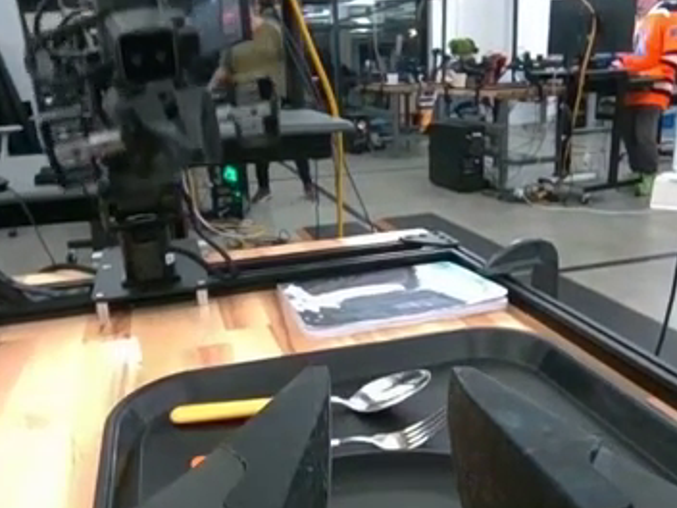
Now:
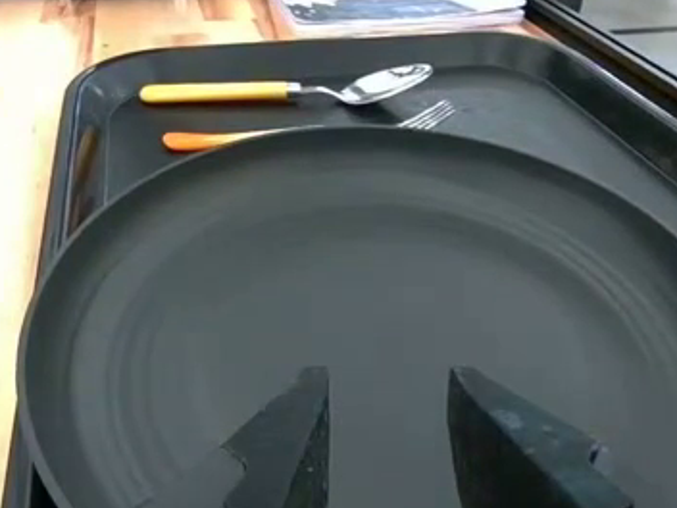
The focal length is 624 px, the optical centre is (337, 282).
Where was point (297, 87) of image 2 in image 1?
hidden
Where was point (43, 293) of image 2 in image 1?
out of view
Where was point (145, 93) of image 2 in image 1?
[175, 414]
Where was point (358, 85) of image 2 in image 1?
[365, 392]
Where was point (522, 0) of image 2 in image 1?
[504, 290]
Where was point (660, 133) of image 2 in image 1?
[645, 422]
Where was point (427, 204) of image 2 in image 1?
out of view
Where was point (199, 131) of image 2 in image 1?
hidden
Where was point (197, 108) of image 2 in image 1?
[221, 425]
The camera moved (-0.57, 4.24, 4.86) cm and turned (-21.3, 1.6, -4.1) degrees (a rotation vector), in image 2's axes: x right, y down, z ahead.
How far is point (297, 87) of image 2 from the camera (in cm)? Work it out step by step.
Same point in image 1: hidden, so can't triangulate
Depth ~ 43.9 cm
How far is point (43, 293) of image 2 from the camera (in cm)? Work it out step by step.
Same point in image 1: out of view, so can't triangulate
Depth ~ 24.2 cm
